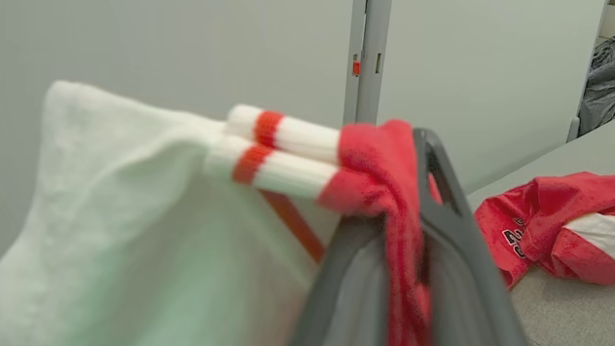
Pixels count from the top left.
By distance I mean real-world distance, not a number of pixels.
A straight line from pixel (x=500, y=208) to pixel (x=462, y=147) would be 53.9cm long.
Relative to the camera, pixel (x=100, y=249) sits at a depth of 8.8cm.
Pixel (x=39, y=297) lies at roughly 9.4cm from the camera.
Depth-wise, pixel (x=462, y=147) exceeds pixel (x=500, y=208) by 51.4cm.
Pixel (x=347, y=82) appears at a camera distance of 74.3cm.
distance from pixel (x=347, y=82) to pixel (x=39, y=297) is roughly 67.9cm
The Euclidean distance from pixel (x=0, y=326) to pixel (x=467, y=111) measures 98.9cm.
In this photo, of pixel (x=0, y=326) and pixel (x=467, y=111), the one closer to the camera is pixel (x=0, y=326).
